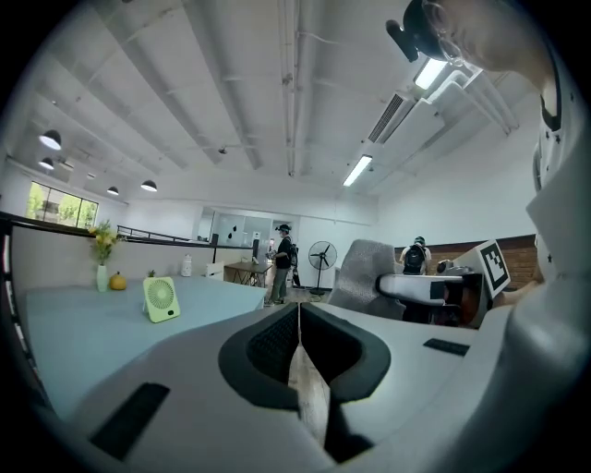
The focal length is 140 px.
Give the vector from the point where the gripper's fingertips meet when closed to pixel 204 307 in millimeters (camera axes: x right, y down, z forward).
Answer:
(-455, 303, 450)

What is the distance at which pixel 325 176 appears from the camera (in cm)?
410.7

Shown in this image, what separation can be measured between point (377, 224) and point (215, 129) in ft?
17.264

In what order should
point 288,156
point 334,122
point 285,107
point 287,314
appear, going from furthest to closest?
point 288,156, point 334,122, point 285,107, point 287,314

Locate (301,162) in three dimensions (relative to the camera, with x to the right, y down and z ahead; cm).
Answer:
(13.5, -193.3, 348.9)

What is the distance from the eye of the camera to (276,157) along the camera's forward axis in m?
3.657

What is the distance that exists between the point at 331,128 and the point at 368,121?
0.741 metres

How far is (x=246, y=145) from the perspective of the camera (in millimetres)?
2957

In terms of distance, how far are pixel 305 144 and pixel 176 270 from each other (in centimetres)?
333.7

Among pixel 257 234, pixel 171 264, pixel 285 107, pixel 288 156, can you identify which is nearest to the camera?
pixel 171 264

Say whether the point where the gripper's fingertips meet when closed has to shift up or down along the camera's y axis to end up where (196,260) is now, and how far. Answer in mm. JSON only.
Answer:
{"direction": "down", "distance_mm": 214}

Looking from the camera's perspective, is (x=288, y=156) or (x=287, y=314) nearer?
(x=287, y=314)

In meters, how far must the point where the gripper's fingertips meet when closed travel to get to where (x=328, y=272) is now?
3.948

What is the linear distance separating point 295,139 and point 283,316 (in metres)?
3.306

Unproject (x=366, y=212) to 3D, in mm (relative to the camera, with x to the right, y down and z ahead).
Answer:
(2215, -673, 4133)

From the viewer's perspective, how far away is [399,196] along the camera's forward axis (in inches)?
125.15

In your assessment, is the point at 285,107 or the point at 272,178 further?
the point at 272,178

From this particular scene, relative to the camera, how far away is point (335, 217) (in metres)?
4.107

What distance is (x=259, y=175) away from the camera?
13.893 feet

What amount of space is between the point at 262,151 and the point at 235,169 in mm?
1360

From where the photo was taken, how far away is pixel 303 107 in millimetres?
1824

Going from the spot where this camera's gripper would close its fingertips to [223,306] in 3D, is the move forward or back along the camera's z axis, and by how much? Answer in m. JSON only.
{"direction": "forward", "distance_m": 0.515}

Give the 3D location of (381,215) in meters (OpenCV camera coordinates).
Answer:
(2.612, -0.563, 3.858)

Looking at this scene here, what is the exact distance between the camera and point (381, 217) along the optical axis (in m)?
3.864

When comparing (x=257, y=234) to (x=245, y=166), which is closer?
(x=245, y=166)

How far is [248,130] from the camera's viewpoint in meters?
2.749

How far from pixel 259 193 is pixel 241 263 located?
2.536 metres
